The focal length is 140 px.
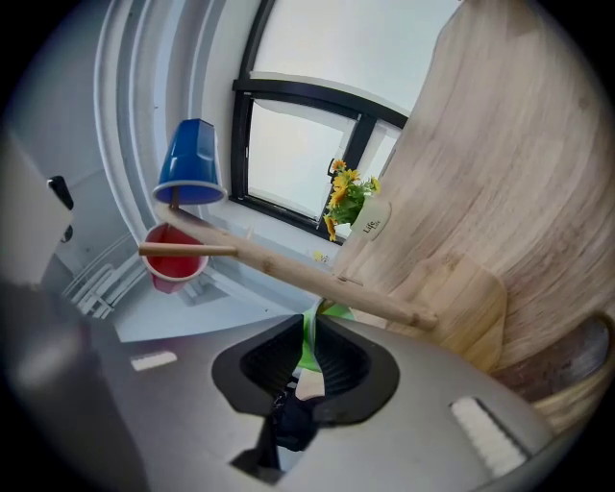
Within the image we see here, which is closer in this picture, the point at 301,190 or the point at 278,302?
the point at 301,190

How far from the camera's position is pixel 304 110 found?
2.391 ft

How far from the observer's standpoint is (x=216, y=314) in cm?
143.1

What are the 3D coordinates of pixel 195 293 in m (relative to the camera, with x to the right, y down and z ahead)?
(-1.444, 0.630, 1.489)

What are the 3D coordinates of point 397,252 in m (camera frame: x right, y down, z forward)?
(0.169, 0.017, 0.258)

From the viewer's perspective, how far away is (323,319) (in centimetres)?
9.5

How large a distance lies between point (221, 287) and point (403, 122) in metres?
2.02

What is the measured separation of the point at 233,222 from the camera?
1.03 m

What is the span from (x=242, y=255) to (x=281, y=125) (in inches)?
42.79

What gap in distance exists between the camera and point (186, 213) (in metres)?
0.12

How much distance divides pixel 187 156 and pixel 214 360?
14.6 cm

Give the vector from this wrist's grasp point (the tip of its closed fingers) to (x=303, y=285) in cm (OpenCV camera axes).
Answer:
(0.1, -1.9, 0.7)

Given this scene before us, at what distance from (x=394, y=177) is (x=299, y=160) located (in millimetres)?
758

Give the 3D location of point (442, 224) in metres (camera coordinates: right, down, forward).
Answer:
(0.184, -0.027, 0.160)

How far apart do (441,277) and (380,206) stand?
0.26 meters

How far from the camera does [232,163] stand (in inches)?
40.15

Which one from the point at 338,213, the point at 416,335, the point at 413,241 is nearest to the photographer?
the point at 416,335

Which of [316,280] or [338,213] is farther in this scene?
[338,213]

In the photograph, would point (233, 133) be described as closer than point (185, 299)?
Yes

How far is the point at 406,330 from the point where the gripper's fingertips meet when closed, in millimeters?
148

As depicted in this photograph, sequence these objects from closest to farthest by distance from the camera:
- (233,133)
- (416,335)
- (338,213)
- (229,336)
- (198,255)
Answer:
1. (229,336)
2. (198,255)
3. (416,335)
4. (338,213)
5. (233,133)

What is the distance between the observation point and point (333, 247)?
1.13 metres

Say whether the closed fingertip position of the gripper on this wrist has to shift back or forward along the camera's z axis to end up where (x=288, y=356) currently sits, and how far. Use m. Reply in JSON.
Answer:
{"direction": "back", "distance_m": 0.025}

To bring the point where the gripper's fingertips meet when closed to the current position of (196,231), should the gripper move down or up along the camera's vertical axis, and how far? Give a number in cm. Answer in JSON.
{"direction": "up", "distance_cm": 6.4}

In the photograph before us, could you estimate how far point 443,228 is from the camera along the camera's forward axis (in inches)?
6.15

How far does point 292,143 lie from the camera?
0.89 meters

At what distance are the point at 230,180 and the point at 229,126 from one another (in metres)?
0.45
